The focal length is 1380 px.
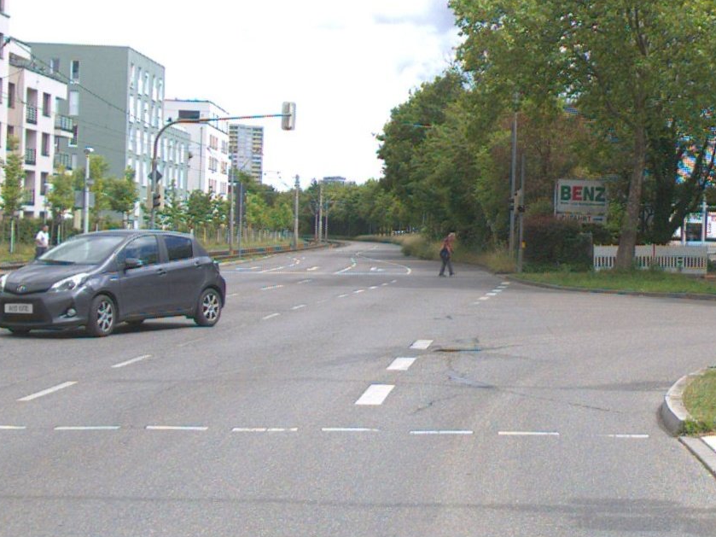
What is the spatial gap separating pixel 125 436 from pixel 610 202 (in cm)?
4546

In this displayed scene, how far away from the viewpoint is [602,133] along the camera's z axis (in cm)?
4866

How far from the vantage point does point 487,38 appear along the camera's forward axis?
42.1 metres

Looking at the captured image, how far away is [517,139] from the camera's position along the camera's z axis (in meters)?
57.3

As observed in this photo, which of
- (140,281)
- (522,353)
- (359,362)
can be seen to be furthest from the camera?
(140,281)

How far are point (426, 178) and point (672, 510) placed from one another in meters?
67.6

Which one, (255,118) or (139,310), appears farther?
(255,118)

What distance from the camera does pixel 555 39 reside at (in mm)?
43557

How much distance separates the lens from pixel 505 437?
10.8m

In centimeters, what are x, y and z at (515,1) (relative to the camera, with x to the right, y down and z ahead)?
(481, -779, 4176)

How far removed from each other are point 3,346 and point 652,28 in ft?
87.9

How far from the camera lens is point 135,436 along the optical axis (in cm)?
1078

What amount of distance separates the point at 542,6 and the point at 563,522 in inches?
1483

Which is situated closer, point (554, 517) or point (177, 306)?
point (554, 517)

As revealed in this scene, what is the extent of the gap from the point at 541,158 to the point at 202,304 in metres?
38.4

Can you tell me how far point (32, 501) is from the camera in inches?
326

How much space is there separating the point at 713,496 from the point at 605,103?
4169 centimetres

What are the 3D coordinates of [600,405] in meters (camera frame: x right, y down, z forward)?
(2.29, 1.23, 12.93)

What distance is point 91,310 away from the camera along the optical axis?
66.9 ft

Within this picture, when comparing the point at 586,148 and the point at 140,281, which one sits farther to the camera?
the point at 586,148

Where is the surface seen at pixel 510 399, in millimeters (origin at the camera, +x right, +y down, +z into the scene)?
(1460, 1194, 13147)

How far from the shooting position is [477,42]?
42.0 meters

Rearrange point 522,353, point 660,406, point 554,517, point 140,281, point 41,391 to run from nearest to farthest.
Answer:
point 554,517, point 660,406, point 41,391, point 522,353, point 140,281
